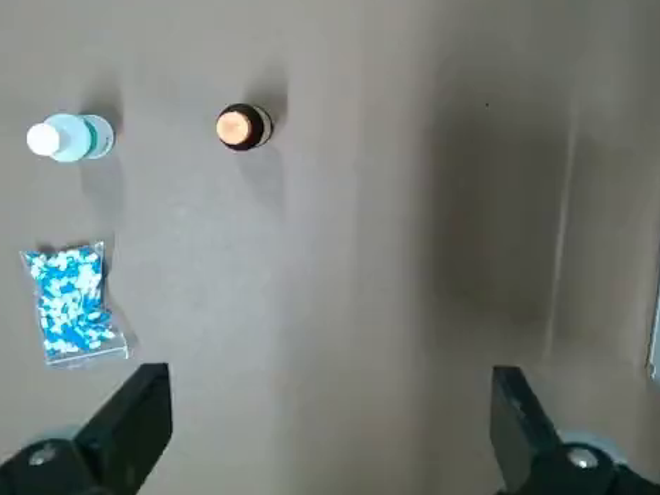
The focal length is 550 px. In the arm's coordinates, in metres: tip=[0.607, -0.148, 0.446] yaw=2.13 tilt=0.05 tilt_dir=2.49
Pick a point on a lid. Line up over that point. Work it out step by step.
Lid: pixel (44, 142)
Going straight down, the gripper lands at: (342, 198)
Offset right in the picture ≈ -0.266 m
Offset up in the picture ≈ 0.063 m
Picture right, in the arm's axes = (cos(yaw), sin(yaw)) = (cos(2.13), sin(2.13)) = (-0.531, 0.848)
Picture up, in the arm's axes = (-sin(yaw), cos(yaw)) = (-0.848, -0.531)
Move = offset right · picture right + offset up · picture up = -0.266 · (-0.531, 0.848) + 0.063 · (-0.848, -0.531) = (0.088, -0.259) m
Target = tip + move = (0.607, -0.148) + (0.088, -0.259) = (0.695, -0.407) m
Length of the move = √(0.088² + (-0.259)²) = 0.274 m
Lined up already (within 0.02 m)? 0.274 ≥ 0.02, so no
